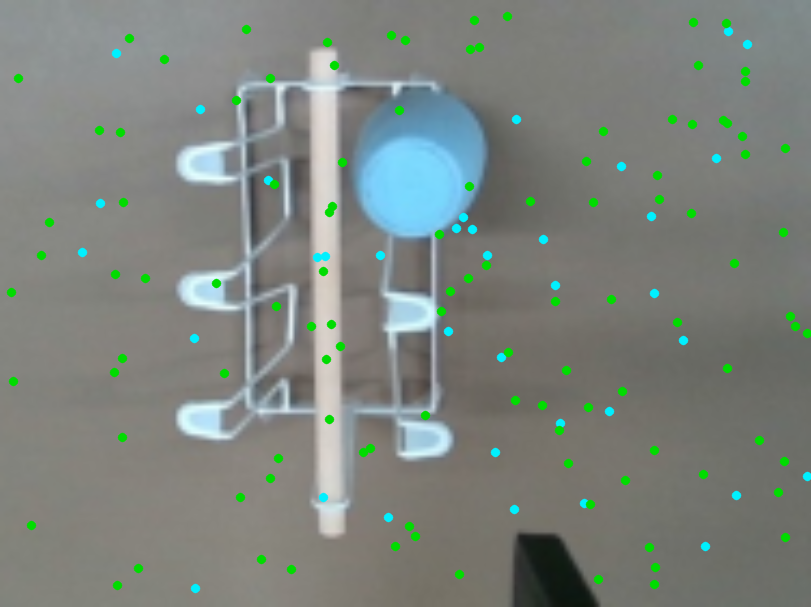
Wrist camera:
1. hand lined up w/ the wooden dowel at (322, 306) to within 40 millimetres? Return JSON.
{"answer": true}
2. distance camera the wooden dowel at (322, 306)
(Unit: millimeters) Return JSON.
{"answer_mm": 449}
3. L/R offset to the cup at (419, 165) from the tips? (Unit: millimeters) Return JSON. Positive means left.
{"left_mm": -66}
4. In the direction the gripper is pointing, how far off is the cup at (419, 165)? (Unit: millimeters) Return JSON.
{"answer_mm": 288}
